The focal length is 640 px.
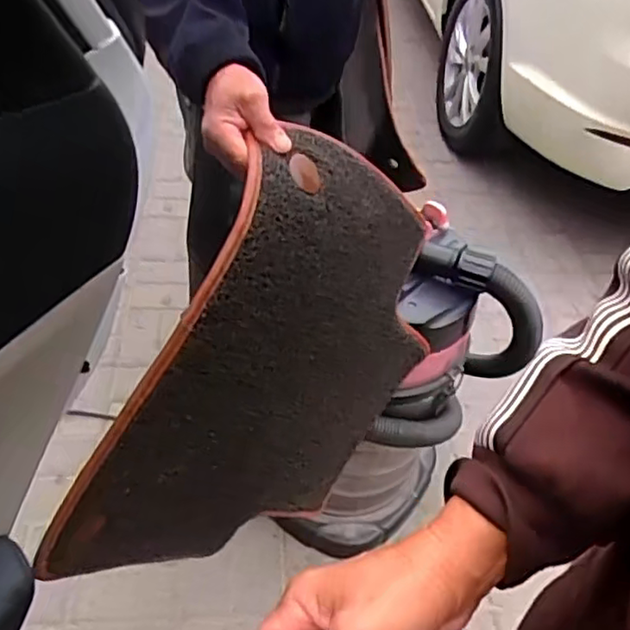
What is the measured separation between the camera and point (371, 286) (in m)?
0.727

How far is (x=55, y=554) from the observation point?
56.8cm

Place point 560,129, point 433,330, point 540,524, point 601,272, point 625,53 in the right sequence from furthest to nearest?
1. point 601,272
2. point 560,129
3. point 625,53
4. point 433,330
5. point 540,524

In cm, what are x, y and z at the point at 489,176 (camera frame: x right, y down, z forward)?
(58.6, -46.5, 213.5)

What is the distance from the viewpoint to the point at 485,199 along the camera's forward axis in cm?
215.0

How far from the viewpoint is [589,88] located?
1.516 meters

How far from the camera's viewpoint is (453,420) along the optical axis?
1.085m

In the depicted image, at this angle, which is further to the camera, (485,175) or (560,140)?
(485,175)

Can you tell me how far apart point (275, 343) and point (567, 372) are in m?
0.353

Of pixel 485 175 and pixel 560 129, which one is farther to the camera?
pixel 485 175

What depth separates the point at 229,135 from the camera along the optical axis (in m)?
0.570

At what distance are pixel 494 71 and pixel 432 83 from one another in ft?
2.528

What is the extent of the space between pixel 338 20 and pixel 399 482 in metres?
0.841

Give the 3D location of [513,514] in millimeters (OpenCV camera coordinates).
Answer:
(99, 99, 317)

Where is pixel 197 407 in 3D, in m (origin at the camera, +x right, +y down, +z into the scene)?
(-0.111, 0.087, 0.599)

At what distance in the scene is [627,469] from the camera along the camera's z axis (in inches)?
12.20

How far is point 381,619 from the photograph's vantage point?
299 mm

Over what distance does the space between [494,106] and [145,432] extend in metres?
1.821

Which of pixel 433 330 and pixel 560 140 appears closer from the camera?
pixel 433 330

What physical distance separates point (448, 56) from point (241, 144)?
1932mm

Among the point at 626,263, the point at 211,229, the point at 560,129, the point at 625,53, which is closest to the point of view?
the point at 626,263

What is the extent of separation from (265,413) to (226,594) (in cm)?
64.8

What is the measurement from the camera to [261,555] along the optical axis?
4.020 ft
